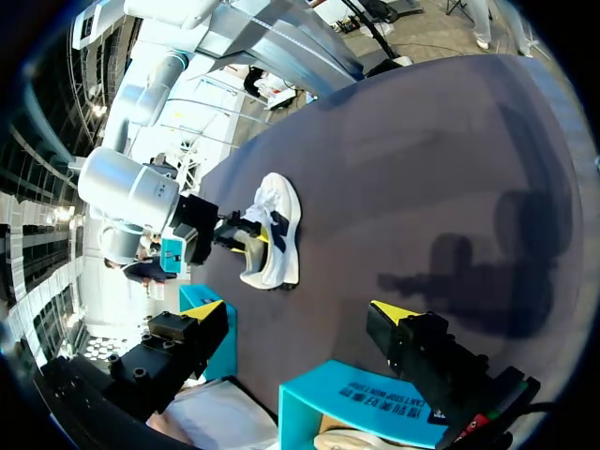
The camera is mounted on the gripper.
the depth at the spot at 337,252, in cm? 38.4 cm.
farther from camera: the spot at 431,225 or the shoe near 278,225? The shoe near 278,225.
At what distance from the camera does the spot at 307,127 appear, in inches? 19.3 in.
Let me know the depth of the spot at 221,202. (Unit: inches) 33.0 in.
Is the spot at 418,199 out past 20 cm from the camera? Yes.
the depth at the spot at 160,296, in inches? 208.6 in.
